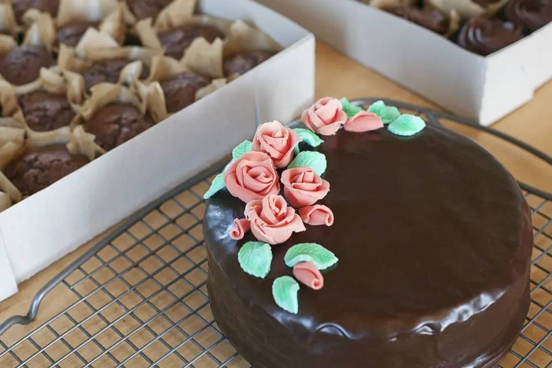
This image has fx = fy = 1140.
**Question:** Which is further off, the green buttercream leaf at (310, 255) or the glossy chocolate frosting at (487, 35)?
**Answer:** That would be the glossy chocolate frosting.

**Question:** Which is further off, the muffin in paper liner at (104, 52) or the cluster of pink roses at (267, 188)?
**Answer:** That would be the muffin in paper liner.

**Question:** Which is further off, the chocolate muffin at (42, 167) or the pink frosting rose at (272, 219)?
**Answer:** That would be the chocolate muffin.

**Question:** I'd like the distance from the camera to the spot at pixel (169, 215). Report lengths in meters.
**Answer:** About 0.897 m from the camera.

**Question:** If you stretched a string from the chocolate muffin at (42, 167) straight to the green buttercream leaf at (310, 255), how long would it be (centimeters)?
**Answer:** Around 25.8 cm.

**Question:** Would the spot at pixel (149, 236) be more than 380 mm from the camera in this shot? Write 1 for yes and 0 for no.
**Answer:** 1

